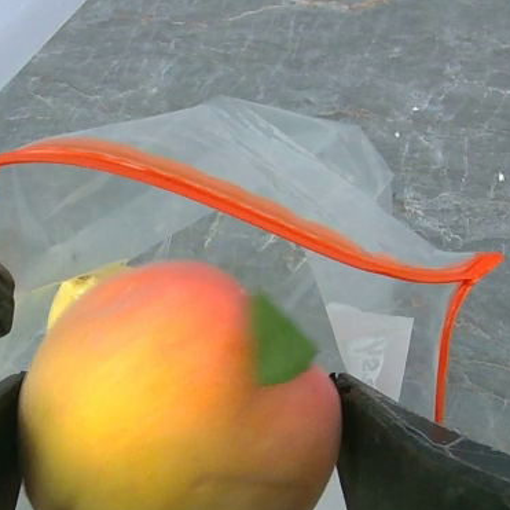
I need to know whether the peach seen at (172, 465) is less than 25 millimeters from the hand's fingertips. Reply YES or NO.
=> NO
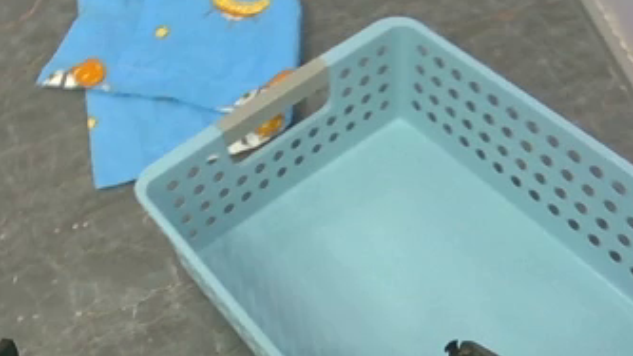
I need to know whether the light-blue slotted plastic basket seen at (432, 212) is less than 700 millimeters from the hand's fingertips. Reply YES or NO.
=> YES
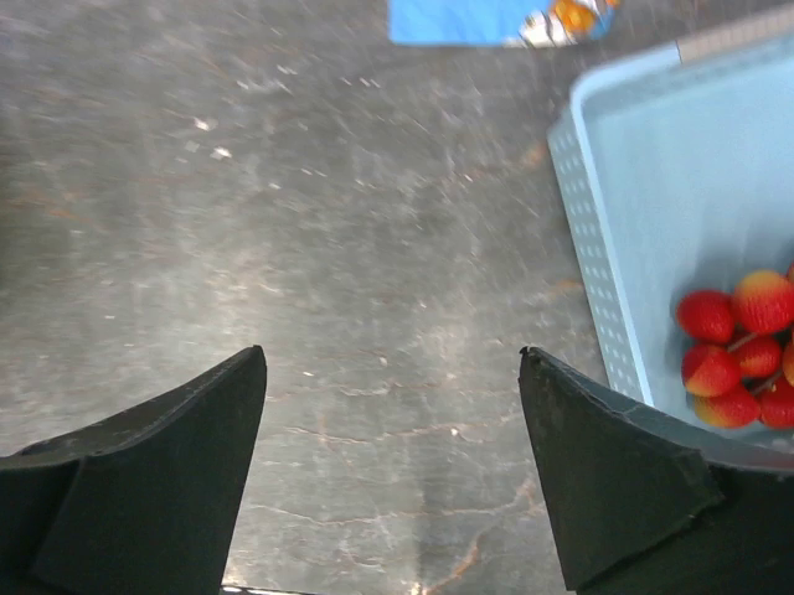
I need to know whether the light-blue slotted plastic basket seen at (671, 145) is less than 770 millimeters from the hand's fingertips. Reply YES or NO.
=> YES
